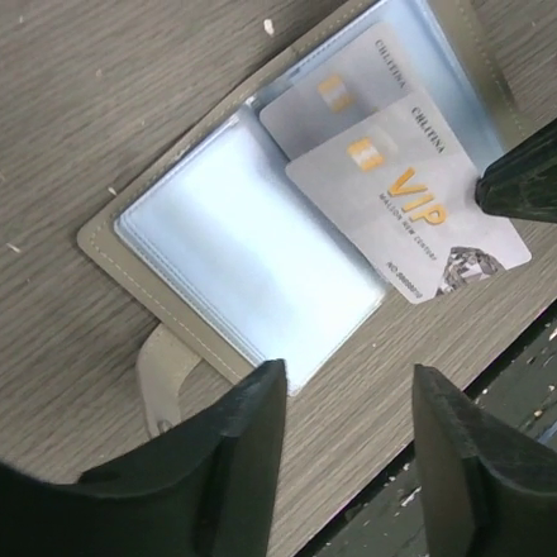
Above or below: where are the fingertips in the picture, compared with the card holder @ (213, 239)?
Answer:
The fingertips appear below the card holder @ (213, 239) in the picture.
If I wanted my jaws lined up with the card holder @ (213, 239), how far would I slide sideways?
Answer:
Looks like 4.7 cm to the left.
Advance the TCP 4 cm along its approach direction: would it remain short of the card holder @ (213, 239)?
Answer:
Yes
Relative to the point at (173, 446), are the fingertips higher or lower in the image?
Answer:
The fingertips are higher in the image.
